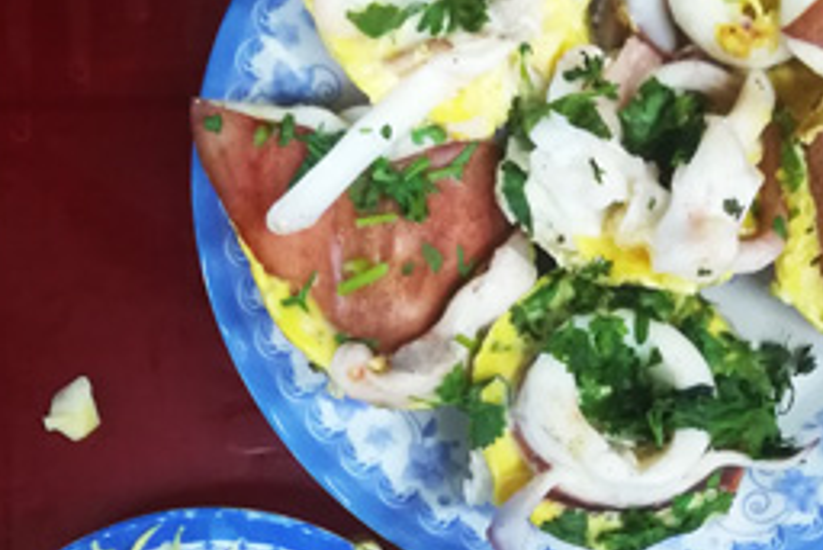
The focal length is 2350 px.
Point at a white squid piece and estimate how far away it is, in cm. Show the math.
Pixel: (384, 130)
Edge pixels: (271, 226), (499, 40)
Size in the image = √((499 - 271)² + (226 - 40)²) = 294 px
Physical size ≈ 6.6 cm
Depth = focal length · physical size / size in the image = 2350 · 6.6 / 294 = 52.8 cm
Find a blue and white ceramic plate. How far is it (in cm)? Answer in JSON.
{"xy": [425, 455], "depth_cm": 55.7}
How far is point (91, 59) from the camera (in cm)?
58.6
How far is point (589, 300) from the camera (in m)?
0.54
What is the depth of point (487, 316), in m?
0.54
